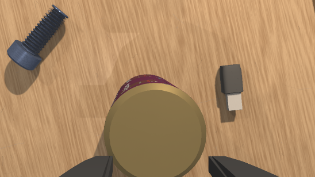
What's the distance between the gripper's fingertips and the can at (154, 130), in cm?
3.5 cm

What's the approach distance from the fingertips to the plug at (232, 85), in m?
0.140 m

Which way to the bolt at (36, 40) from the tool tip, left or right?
left

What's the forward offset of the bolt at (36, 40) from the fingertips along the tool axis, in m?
0.133 m

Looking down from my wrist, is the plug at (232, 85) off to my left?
no

